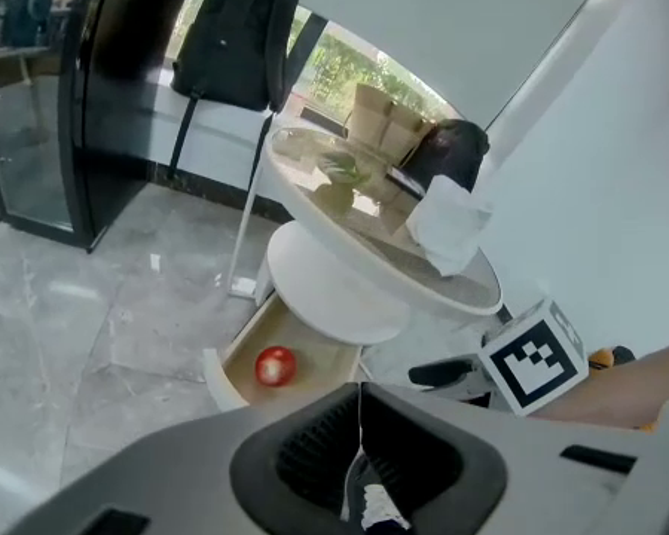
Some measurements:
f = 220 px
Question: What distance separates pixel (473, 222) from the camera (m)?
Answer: 0.302 m

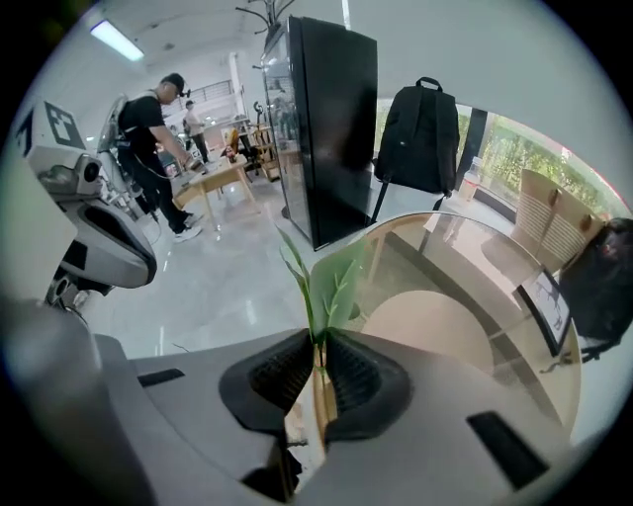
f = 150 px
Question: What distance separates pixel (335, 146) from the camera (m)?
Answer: 0.584 m

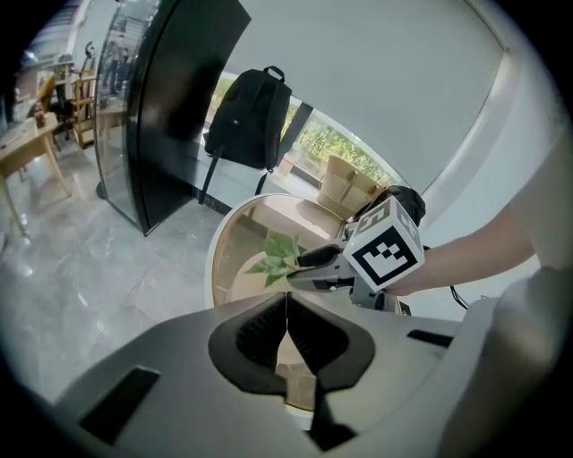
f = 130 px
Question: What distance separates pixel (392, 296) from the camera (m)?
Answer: 0.167 m

